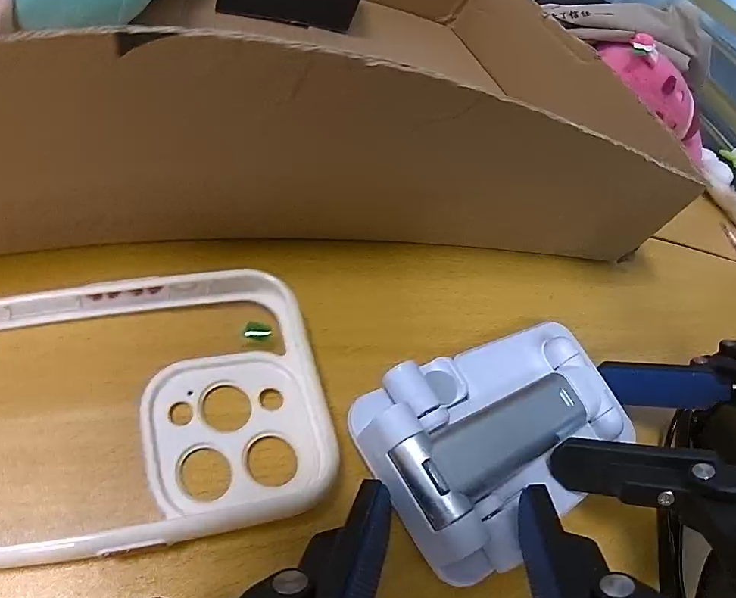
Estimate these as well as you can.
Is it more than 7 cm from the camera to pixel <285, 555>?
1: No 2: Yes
2
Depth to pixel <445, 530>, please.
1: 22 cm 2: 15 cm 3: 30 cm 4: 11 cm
4
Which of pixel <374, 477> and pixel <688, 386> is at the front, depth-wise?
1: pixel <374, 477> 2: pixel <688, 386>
1
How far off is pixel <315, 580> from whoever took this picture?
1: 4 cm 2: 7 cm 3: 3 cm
2
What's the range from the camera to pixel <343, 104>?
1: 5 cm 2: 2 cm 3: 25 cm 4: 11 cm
4
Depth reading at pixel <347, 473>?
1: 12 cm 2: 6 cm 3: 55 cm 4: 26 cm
1
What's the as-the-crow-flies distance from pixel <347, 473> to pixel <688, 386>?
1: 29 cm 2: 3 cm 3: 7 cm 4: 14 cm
4
